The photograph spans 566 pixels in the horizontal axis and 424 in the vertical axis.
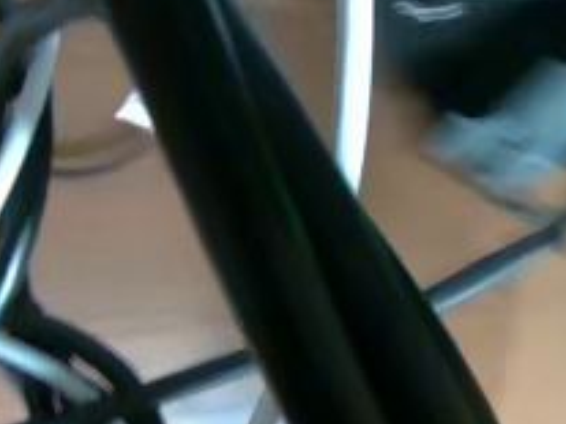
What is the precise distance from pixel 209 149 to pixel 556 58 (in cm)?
17.4

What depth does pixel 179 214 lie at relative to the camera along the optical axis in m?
0.478

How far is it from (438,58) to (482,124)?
0.075 feet

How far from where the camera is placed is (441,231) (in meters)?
0.772

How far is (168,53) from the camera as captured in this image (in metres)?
0.070

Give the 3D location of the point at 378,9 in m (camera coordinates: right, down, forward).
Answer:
(0.025, -0.053, 0.235)

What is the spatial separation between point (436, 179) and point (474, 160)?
20.08 inches

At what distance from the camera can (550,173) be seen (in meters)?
0.256

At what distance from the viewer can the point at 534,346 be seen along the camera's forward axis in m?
0.995

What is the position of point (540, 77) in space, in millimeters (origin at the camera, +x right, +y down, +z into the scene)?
(67, -35, 225)

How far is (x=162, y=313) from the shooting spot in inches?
19.14

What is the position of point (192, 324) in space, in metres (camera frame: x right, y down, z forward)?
(-0.045, 0.060, 0.508)

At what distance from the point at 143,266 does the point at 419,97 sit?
255 millimetres

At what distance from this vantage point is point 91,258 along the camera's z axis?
0.436 metres

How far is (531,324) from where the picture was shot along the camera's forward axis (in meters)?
0.994

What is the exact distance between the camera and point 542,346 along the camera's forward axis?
98.9cm
